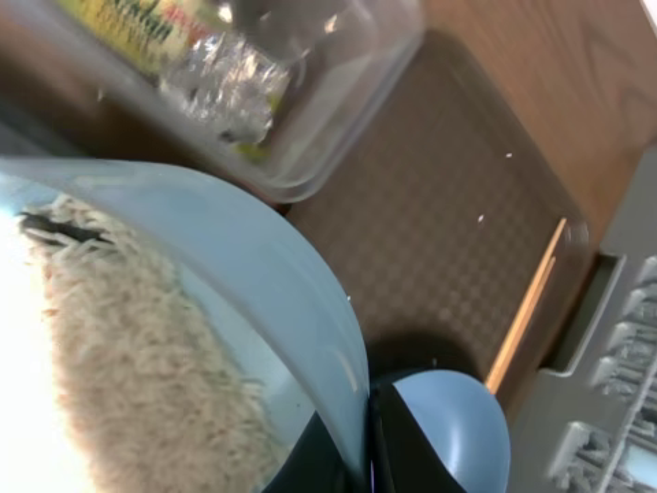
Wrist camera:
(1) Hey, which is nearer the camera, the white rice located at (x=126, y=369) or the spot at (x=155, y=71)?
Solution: The white rice located at (x=126, y=369)
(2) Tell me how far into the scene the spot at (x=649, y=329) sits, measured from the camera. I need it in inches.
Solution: 16.0 in
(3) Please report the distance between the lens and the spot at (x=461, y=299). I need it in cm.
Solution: 39.6 cm
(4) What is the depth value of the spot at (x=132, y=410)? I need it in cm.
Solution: 13.1 cm
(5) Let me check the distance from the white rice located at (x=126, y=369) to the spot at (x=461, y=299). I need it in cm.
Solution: 32.1 cm
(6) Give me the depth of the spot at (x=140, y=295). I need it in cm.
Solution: 12.9 cm
